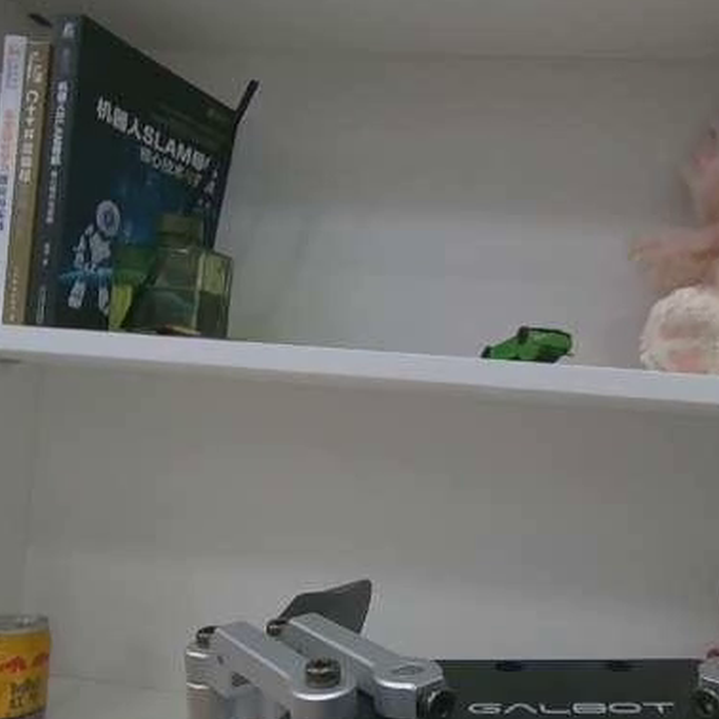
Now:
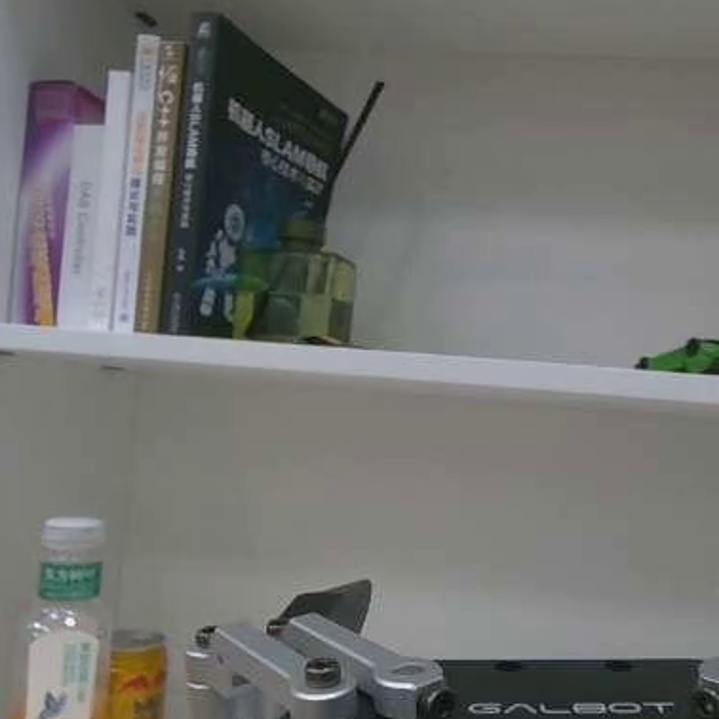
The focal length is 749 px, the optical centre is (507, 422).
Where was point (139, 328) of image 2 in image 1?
[8, 320]
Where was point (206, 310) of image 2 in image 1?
[75, 303]
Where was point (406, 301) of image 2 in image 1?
[295, 295]
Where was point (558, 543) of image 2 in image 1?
[439, 530]
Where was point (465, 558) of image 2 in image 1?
[350, 545]
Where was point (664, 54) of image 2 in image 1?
[541, 52]
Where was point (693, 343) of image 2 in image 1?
[523, 331]
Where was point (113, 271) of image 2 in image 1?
out of view
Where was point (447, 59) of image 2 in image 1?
[335, 59]
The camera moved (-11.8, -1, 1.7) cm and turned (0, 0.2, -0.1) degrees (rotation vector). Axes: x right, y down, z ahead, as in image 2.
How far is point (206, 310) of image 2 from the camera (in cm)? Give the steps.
Match in image 1: (75, 303)
Lens distortion: small
With the camera's turn undone = (75, 303) rotated by (0, -0.2, 0.1) degrees = (72, 302)
Shift in x = 72 − 206 = -134 px
Pixels from centre = 72 − 507 = -435 px
Depth = (focal length × move right − pixels from centre × move ahead) ÷ shift = (749 × (-11.8) − (-435) × 1.7) ÷ (-134) = (-8838.2 − (-739.5)) ÷ (-134) = -8098.7 ÷ (-134) = 60.4 cm
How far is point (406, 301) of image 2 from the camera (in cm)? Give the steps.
Match in image 1: (295, 295)
Lens distortion: small
With the camera's turn undone = (295, 295) rotated by (0, -0.2, 0.1) degrees = (292, 295)
Shift in x = 292 − 406 = -114 px
Pixels from centre = 292 − 507 = -215 px
Depth = (focal length × move right − pixels from centre × move ahead) ÷ shift = (749 × (-11.8) − (-215) × 1.7) ÷ (-114) = (-8838.2 − (-365.5)) ÷ (-114) = -8472.7 ÷ (-114) = 74.3 cm
